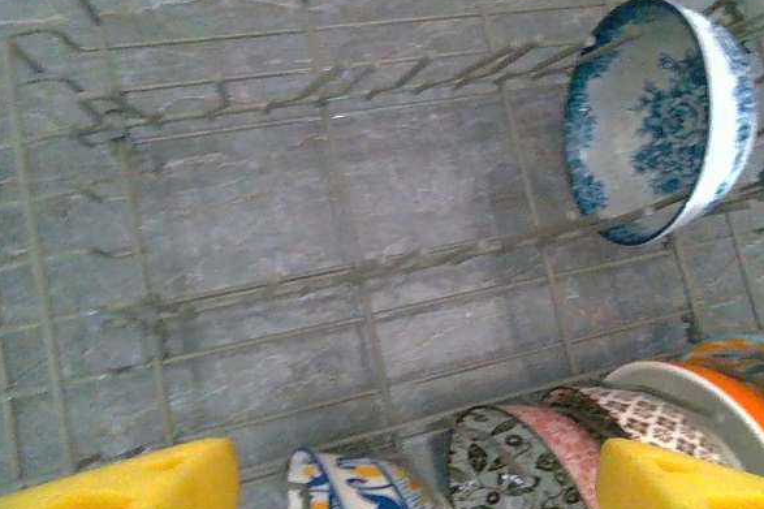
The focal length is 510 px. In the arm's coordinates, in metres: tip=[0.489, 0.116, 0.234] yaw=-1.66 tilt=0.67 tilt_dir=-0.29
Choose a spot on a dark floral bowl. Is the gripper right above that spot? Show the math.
Dark floral bowl: at (518, 497)
Going straight down, the gripper lands at: (361, 402)
Error right in the image ≈ 0.088 m
Error up in the image ≈ -0.051 m
Image right, in the arm's axes = (cos(yaw), sin(yaw)) = (cos(-1.66), sin(-1.66)) = (-0.089, -0.996)
Image up, in the arm's axes = (-sin(yaw), cos(yaw)) = (0.996, -0.089)
Move = error right × image right + error up × image up = 0.088 × (-0.089, -0.996) + (-0.051) × (0.996, -0.089) = (-0.059, -0.083) m
New position = tip + move = (0.489, 0.116) + (-0.059, -0.083) = (0.430, 0.033) m
Distance to move = √((-0.059)² + (-0.083)²) = 0.102 m
Lined up (within 0.02 m)? 0.102 ≥ 0.02, so no
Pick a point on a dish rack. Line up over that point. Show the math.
Dish rack: at (348, 276)
Going straight down, the gripper lands at: (361, 402)
Error right in the image ≈ -0.010 m
Error up in the image ≈ 0.074 m
Image right, in the arm's axes = (cos(yaw), sin(yaw)) = (cos(-1.66), sin(-1.66)) = (-0.089, -0.996)
Image up, in the arm's axes = (-sin(yaw), cos(yaw)) = (0.996, -0.089)
Move = error right × image right + error up × image up = -0.010 × (-0.089, -0.996) + 0.074 × (0.996, -0.089) = (0.075, 0.003) m
New position = tip + move = (0.489, 0.116) + (0.075, 0.003) = (0.564, 0.119) m
Distance to move = √(0.075² + 0.003²) = 0.075 m
Lined up already (within 0.02 m)? 0.075 ≥ 0.02, so no
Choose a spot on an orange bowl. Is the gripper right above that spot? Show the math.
Orange bowl: at (746, 414)
Going straight down, the gripper lands at: (361, 402)
Error right in the image ≈ 0.156 m
Error up in the image ≈ 0.000 m
Image right, in the arm's axes = (cos(yaw), sin(yaw)) = (cos(-1.66), sin(-1.66)) = (-0.089, -0.996)
Image up, in the arm's axes = (-sin(yaw), cos(yaw)) = (0.996, -0.089)
Move = error right × image right + error up × image up = 0.156 × (-0.089, -0.996) + 0.000 × (0.996, -0.089) = (-0.014, -0.155) m
New position = tip + move = (0.489, 0.116) + (-0.014, -0.155) = (0.475, -0.039) m
Distance to move = √((-0.014)² + (-0.155)²) = 0.156 m
Lined up (within 0.02 m)? 0.156 ≥ 0.02, so no
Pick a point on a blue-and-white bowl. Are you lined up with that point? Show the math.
Blue-and-white bowl: at (659, 120)
Going straight down, the gripper lands at: (361, 402)
Error right in the image ≈ 0.159 m
Error up in the image ≈ 0.156 m
Image right, in the arm's axes = (cos(yaw), sin(yaw)) = (cos(-1.66), sin(-1.66)) = (-0.089, -0.996)
Image up, in the arm's axes = (-sin(yaw), cos(yaw)) = (0.996, -0.089)
Move = error right × image right + error up × image up = 0.159 × (-0.089, -0.996) + 0.156 × (0.996, -0.089) = (0.141, -0.172) m
New position = tip + move = (0.489, 0.116) + (0.141, -0.172) = (0.630, -0.056) m
Distance to move = √(0.141² + (-0.172)²) = 0.222 m
Lined up (within 0.02 m)? 0.222 ≥ 0.02, so no
